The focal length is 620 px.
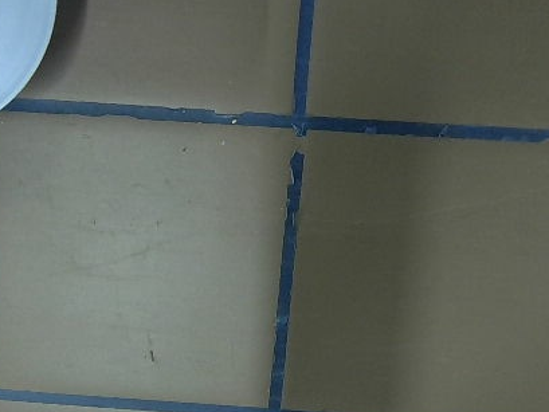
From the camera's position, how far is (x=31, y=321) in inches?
19.08

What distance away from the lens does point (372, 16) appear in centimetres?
45.4

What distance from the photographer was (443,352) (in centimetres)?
50.6

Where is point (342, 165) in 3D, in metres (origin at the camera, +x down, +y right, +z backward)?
(-0.030, 0.051, -0.473)

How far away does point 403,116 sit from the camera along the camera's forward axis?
0.468 metres

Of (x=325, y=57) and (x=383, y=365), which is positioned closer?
(x=325, y=57)

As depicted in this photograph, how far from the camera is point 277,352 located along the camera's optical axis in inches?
19.68

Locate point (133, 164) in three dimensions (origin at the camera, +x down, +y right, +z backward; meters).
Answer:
(-0.032, -0.106, -0.465)

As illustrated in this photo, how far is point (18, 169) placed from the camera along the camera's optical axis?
461 mm

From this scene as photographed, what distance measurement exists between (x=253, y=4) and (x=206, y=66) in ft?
0.177

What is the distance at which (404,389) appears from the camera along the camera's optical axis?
512 millimetres

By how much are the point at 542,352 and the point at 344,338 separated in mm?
157

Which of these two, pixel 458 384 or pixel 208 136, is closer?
pixel 208 136

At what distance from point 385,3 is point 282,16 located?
0.238 ft

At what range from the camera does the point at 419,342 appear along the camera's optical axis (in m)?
0.504

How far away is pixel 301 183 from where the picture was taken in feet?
1.556

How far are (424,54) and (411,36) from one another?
0.016 m

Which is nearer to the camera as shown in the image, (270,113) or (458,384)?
(270,113)

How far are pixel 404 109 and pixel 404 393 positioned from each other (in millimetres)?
228

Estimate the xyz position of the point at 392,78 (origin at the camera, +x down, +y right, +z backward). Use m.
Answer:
(-0.092, 0.084, -0.463)

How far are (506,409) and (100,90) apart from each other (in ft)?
1.346
